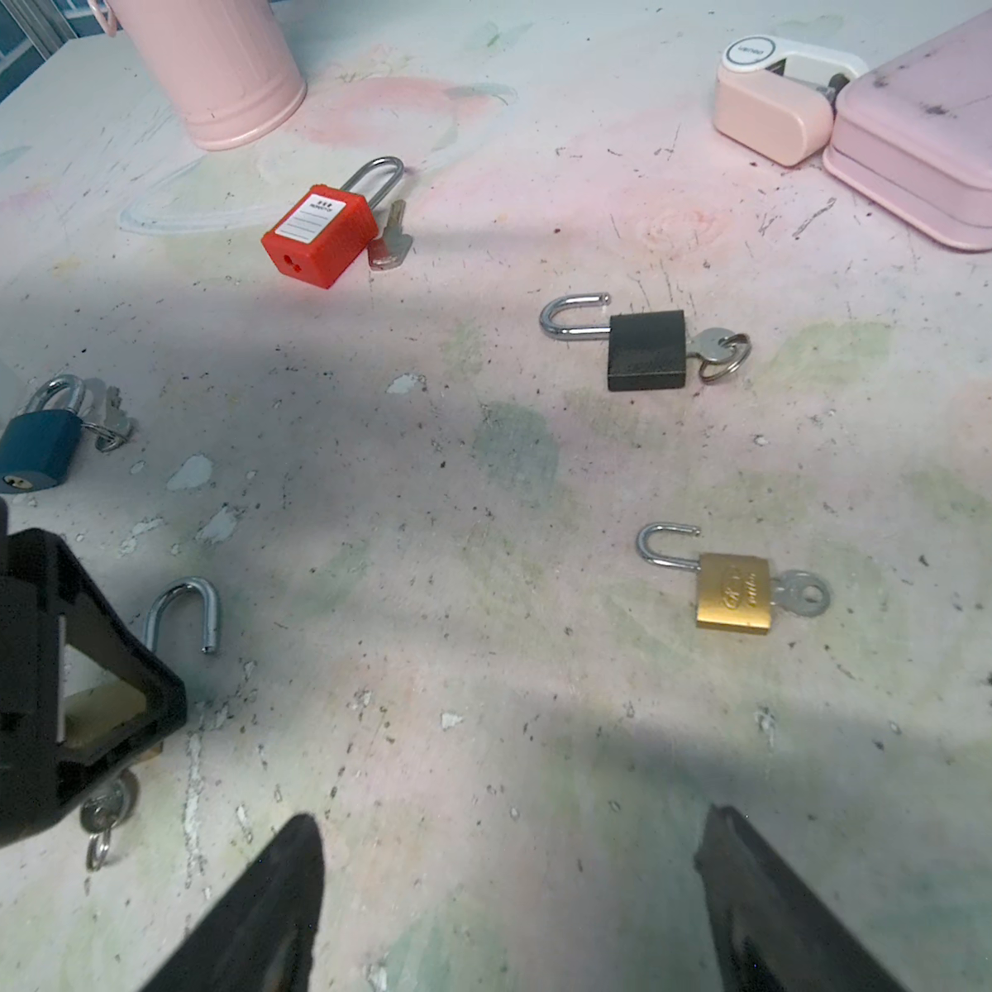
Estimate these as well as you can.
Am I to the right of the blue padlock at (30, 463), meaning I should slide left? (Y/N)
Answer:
Y
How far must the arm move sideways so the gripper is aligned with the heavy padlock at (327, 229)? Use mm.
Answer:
That's 85 millimeters left.
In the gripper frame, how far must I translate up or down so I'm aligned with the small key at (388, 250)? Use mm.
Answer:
The gripper should go 74 millimeters up.
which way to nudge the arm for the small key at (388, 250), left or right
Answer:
Left, I think.
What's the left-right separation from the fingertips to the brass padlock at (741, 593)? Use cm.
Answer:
It's 7.0 centimeters right.
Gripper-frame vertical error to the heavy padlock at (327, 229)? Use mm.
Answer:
Move 83 millimeters up.
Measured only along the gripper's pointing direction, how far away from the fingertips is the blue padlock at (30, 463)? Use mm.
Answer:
Roughly 181 millimeters.
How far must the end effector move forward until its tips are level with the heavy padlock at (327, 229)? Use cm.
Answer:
25.0 centimeters.
